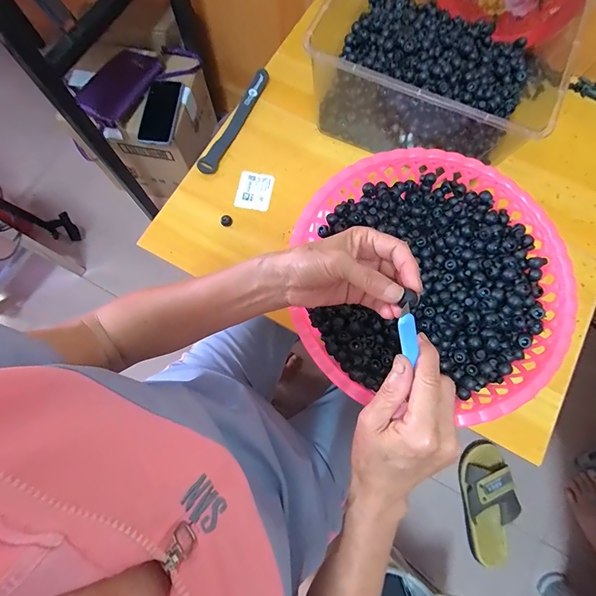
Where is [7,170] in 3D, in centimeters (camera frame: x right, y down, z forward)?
(-97.7, -42.8, 115.4)

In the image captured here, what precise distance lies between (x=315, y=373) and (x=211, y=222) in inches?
22.78

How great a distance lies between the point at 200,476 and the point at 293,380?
71.7cm

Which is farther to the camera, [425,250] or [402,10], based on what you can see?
[402,10]

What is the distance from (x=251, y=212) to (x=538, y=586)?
1.083m

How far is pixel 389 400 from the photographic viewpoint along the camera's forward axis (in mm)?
256

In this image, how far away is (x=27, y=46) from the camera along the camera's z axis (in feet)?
2.415

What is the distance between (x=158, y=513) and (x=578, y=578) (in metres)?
1.075

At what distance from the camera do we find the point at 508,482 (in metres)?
0.807

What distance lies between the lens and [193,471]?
241 millimetres

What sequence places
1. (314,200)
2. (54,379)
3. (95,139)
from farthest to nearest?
(95,139) → (314,200) → (54,379)

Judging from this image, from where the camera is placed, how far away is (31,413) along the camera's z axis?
0.188 metres

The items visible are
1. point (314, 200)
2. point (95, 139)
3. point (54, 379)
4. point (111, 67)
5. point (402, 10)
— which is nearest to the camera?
point (54, 379)

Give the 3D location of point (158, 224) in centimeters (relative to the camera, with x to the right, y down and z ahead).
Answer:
(-19.8, -10.5, 48.6)

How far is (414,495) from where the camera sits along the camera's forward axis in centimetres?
87.7

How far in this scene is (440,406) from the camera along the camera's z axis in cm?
24.9

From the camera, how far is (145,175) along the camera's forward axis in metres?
0.995

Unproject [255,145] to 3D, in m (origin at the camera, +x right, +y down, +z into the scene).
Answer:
(-0.065, -0.233, 0.525)

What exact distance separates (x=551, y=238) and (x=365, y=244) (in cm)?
25.2

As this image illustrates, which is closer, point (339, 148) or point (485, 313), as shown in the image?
point (485, 313)

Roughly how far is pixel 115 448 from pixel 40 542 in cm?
7.6

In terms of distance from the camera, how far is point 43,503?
154 millimetres

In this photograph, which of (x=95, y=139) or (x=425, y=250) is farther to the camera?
(x=95, y=139)
